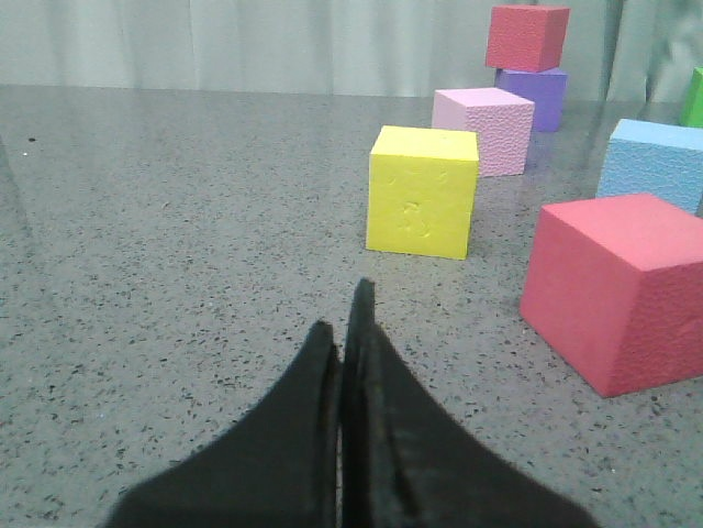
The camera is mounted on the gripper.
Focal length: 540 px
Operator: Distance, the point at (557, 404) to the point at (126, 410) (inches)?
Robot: ~6.6 in
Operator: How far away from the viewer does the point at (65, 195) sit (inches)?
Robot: ~15.6 in
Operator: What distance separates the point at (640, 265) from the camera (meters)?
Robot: ~0.195 m
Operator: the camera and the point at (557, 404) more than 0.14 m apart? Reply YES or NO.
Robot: YES
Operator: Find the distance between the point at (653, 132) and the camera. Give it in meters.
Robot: ~0.363 m
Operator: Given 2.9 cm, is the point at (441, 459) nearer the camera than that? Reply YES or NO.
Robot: NO
